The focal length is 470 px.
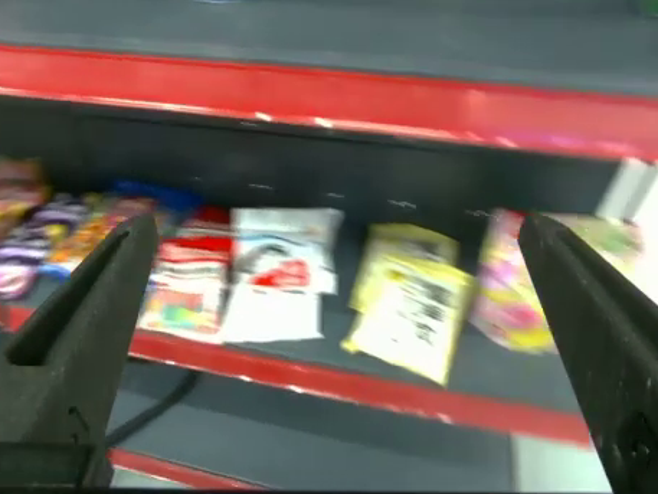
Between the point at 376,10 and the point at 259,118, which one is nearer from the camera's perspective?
the point at 259,118

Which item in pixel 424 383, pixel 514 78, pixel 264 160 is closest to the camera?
pixel 514 78

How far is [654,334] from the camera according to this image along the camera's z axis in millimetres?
89

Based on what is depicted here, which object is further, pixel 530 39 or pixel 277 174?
pixel 277 174

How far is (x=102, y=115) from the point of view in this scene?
79.2 centimetres

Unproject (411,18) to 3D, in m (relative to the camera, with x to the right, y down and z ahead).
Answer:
(0.074, -0.207, 0.434)

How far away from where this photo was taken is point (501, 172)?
0.743 m

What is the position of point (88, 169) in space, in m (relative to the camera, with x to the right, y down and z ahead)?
(-0.462, -0.149, 0.892)

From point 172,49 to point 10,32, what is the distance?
165 millimetres

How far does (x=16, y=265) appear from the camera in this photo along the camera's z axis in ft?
2.458

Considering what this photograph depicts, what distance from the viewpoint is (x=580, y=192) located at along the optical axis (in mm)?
743

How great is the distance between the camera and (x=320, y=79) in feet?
1.144

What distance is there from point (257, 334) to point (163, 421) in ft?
1.609

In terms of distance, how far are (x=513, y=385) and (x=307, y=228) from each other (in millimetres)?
368

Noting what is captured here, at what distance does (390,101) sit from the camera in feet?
1.136

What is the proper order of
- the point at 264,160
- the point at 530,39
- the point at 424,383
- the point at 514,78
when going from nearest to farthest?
1. the point at 514,78
2. the point at 530,39
3. the point at 424,383
4. the point at 264,160

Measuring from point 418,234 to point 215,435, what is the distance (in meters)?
0.598

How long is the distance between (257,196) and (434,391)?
0.449m

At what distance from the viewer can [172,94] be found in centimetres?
37.4

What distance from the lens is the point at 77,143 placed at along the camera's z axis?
2.794 feet

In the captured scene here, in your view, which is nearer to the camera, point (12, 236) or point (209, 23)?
point (209, 23)

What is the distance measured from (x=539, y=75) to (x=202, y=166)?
2.035 ft

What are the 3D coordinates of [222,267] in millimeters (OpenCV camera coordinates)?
(-160, 32, 714)
